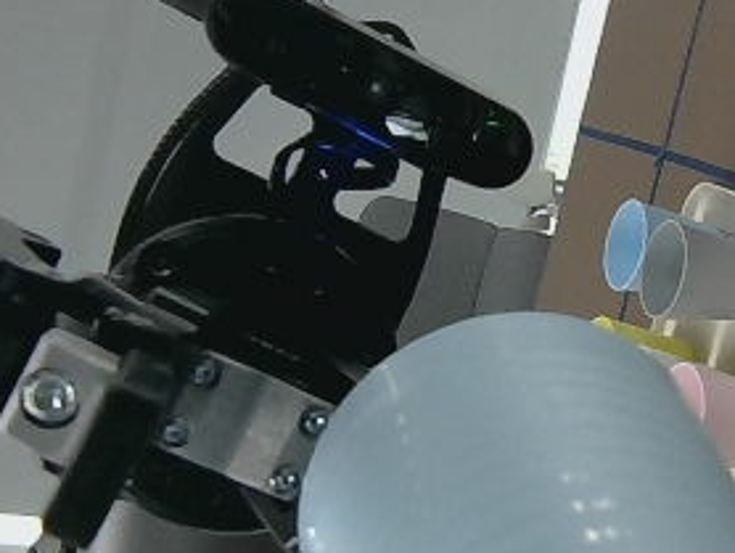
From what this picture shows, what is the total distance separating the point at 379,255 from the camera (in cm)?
29.7

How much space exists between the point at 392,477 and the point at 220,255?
0.096 metres

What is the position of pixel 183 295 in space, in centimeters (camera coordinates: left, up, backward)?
(4.0, -0.4, -27.7)

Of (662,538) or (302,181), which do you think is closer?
(662,538)

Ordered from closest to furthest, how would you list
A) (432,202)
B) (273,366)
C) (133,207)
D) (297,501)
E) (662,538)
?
(662,538) < (297,501) < (273,366) < (432,202) < (133,207)

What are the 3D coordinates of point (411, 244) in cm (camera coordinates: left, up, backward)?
(-1.1, 0.8, -30.0)

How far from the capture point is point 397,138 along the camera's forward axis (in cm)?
30.3

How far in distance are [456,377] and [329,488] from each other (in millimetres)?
30

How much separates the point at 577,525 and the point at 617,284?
2.672 feet

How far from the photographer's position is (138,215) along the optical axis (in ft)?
1.067

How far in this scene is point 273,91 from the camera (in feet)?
0.983

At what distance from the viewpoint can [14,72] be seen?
6.581ft

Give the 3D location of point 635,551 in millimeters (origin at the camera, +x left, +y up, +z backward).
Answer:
(-39, -40, -175)

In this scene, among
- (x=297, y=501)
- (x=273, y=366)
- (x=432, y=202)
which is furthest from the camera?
(x=432, y=202)

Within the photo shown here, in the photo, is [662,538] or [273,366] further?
[273,366]

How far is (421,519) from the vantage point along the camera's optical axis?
194 mm

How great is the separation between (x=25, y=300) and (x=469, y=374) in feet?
0.261

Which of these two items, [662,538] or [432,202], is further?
[432,202]

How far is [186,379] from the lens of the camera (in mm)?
233

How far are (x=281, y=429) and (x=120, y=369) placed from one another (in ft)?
0.123

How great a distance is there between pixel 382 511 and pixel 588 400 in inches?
1.60

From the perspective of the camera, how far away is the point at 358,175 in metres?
0.308

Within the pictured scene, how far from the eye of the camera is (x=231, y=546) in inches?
15.45
